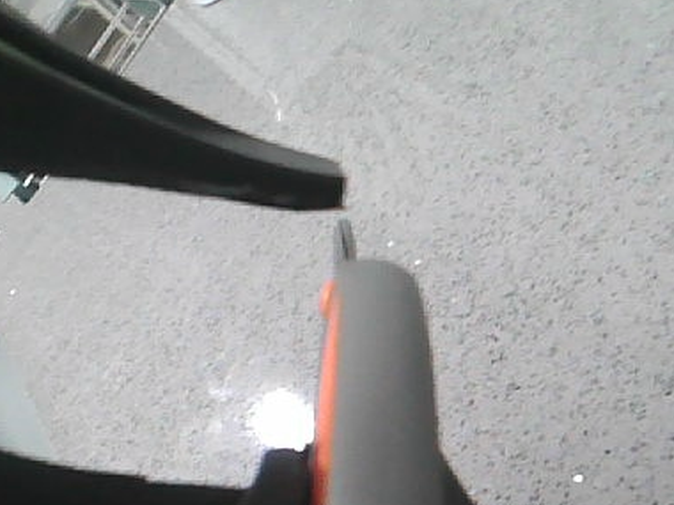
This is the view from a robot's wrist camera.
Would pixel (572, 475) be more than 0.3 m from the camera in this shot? Yes.
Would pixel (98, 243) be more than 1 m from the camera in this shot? No.
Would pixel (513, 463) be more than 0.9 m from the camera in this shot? No.
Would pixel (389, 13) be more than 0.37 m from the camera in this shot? Yes.
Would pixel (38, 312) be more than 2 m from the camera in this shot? No.
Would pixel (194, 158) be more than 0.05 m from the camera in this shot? Yes.
